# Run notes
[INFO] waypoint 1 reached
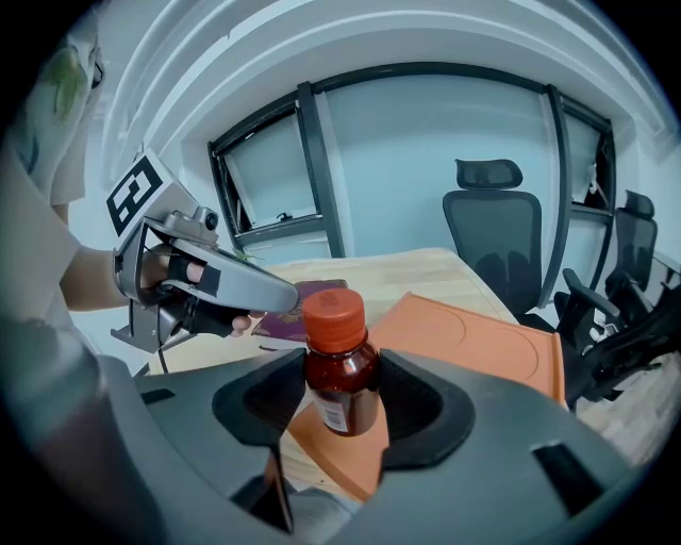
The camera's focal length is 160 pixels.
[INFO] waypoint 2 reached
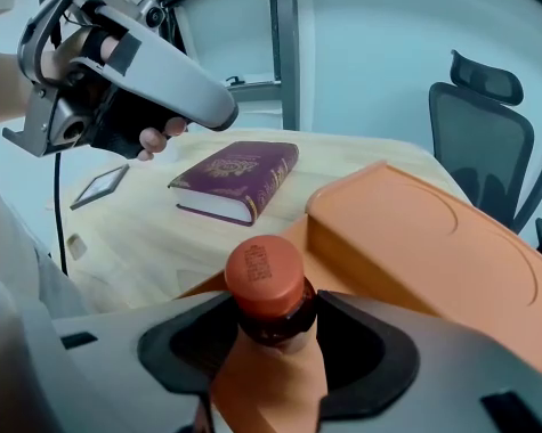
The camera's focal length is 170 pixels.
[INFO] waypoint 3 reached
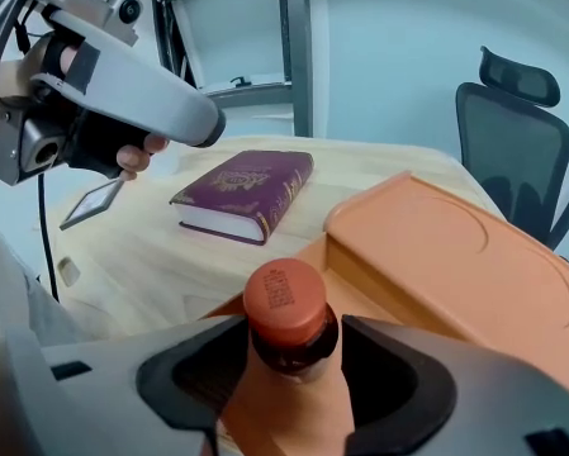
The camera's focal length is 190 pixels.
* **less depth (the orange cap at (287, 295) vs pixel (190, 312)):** The orange cap at (287, 295).
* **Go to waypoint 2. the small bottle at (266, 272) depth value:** 8.3cm.
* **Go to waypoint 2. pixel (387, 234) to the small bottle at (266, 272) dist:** 10.1cm.
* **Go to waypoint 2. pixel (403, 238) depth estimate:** 11.4cm.
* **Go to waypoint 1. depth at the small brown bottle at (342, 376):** 7.4cm.
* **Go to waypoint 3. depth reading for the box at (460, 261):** 11.0cm.
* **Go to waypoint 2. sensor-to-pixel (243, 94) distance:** 88.0cm.
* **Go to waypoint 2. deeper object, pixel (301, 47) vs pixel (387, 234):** Pixel (301, 47).
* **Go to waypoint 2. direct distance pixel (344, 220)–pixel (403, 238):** 5.0cm.
